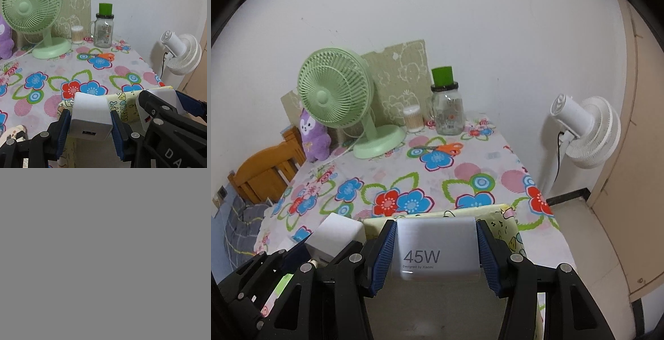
[request] Does the small white charger at 90,116 fall at a range of less than 6 cm from the camera? Reply YES or NO.
[reply] NO
[request] Can you tell how far the point at 109,120 is from the camera (cm)? Leave out the unit.
[reply] 10.4
[request] For my depth test, please say which of the point at 52,81 and the point at 109,62 is the farther object.
[reply] point at 109,62
[request] What's the depth of the point at 75,124 in this frame (cm)? Leave out the unit.
[reply] 9.5
[request] The point at 146,140 or the point at 143,92, farther from camera?
[reply] point at 143,92
